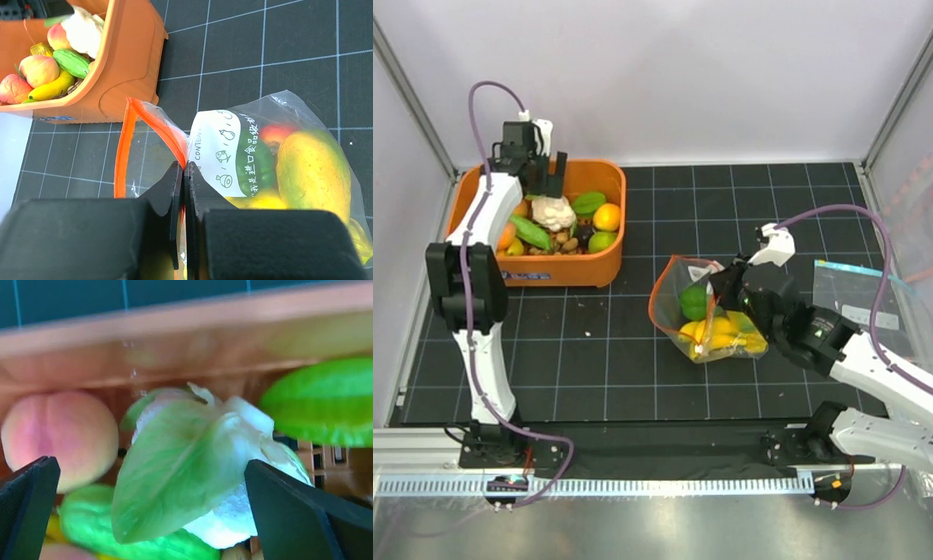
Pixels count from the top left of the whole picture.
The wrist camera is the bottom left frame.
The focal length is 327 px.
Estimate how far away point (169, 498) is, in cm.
15.0
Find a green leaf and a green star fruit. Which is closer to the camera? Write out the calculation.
Green leaf: at (199, 471), depth: about 15.1 cm
Green star fruit: at (349, 400), depth: about 18.9 cm
Depths: 15.1 < 18.9
Answer: green leaf
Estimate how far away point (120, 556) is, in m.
0.222
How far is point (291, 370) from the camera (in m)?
0.213
